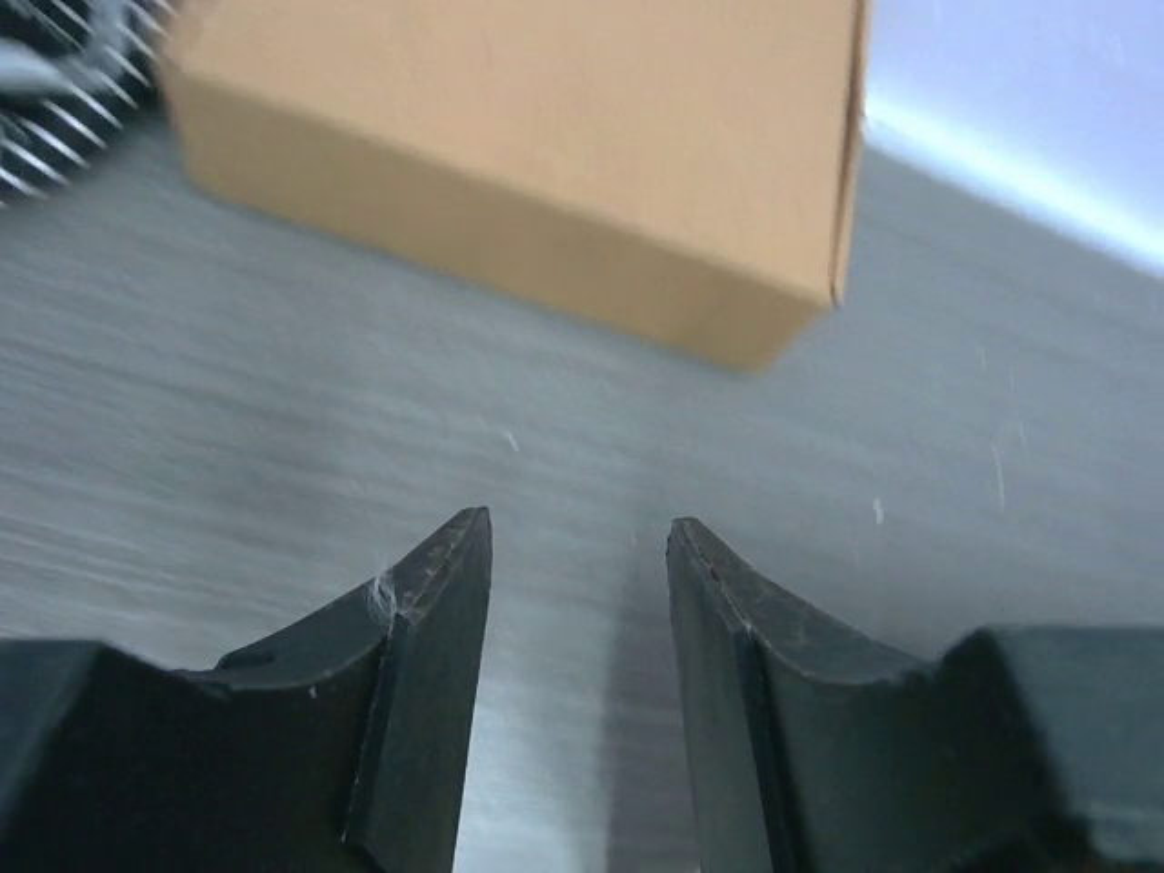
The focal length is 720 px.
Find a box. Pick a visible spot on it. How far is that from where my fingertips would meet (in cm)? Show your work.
Where the fingertips would meet: pixel (572, 521), depth: about 14.9 cm
Box: pixel (632, 164), depth: about 27.3 cm
Ahead = object depth - fingertip depth = 27.3 - 14.9 = 12.4 cm
Right of the fingertips: about 2.1 cm
Down from the fingertips: about -12.3 cm
Distance = sqrt(ahead^2 + right^2 + down^2) = sqrt(12.4^2 + 2.1^2 + (-12.3)^2) = 17.6 cm
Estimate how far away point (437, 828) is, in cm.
10.1
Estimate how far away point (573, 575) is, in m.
0.294
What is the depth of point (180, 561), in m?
0.250
